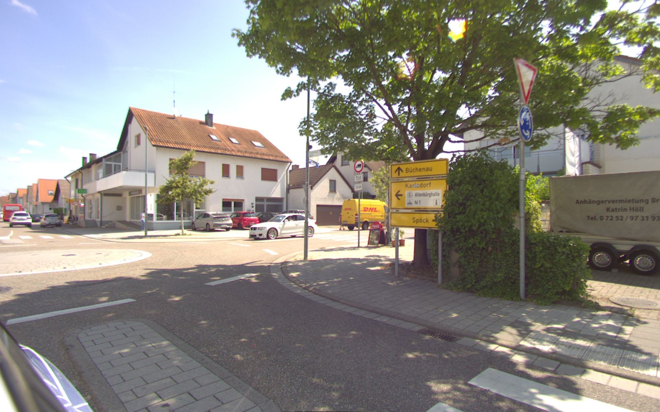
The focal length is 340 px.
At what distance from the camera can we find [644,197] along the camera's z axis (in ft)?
25.7

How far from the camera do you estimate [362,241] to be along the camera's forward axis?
63.6ft

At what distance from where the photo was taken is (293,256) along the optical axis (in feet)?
41.5

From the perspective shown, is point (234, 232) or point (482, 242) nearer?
point (482, 242)

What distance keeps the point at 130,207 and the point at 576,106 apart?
36.1 m

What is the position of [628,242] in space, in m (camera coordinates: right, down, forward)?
(7.12, 0.87, 8.05)

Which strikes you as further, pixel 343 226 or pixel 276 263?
pixel 343 226

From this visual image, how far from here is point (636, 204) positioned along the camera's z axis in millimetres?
7922

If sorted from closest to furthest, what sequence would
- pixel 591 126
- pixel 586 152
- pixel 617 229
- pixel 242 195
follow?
pixel 591 126, pixel 617 229, pixel 586 152, pixel 242 195

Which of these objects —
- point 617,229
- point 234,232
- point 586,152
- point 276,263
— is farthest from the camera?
point 234,232

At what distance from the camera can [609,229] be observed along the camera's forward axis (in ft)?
27.2

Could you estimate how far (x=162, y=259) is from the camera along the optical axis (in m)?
11.3

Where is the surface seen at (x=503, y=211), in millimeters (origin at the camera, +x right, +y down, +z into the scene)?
(3264, 114, 6285)

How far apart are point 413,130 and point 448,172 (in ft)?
16.3

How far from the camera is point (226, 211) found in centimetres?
3174

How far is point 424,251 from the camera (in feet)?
45.0

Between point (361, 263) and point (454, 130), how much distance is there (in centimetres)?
475

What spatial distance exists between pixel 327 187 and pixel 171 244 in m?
19.3

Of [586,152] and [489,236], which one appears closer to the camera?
[489,236]

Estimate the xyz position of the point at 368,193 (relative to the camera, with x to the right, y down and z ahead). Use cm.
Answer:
(510, -129, 4023)

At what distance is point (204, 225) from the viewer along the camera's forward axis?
26.2 meters

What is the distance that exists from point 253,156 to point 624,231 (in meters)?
29.4

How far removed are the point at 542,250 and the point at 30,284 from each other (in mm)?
9886
